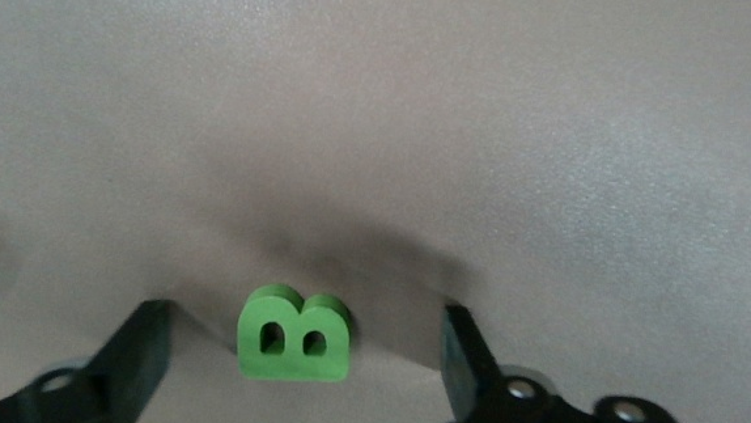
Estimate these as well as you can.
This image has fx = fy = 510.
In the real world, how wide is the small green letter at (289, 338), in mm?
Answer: 31 mm
